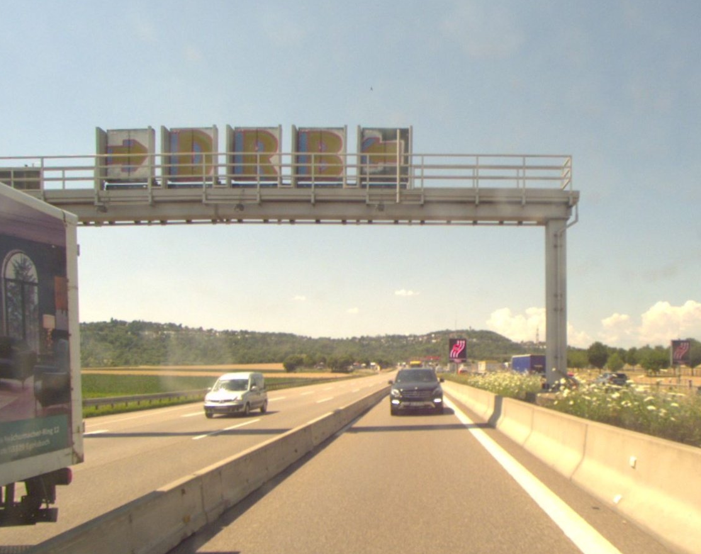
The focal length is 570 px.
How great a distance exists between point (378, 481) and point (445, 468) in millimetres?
1577

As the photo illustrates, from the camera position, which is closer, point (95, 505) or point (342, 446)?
point (95, 505)

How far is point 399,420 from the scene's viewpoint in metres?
18.7

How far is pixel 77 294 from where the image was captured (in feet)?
18.1

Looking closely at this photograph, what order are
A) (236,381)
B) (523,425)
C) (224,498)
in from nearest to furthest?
(224,498)
(523,425)
(236,381)

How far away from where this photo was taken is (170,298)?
24.5 ft

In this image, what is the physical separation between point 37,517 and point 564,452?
22.1 ft

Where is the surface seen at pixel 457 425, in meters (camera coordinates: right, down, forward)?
(3.35, 4.48, 16.62)

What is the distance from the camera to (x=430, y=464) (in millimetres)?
9777

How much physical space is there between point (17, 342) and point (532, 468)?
298 inches

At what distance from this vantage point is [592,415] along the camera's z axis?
916cm

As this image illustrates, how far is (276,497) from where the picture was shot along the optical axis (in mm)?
7637

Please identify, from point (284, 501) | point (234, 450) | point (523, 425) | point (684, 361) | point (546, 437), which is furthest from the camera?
point (684, 361)

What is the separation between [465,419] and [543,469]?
1008 cm

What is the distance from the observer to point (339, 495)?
759cm

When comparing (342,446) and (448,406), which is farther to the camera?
(448,406)

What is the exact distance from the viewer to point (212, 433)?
16.9 m

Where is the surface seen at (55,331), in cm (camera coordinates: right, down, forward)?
(-245, 50, 517)

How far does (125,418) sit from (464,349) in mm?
36825

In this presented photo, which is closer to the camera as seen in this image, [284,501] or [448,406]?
[284,501]

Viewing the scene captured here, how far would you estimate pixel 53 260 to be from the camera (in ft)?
17.3

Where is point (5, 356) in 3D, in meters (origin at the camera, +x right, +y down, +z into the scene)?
(-2.53, 0.62, 4.55)

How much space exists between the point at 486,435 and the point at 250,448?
5.77 metres
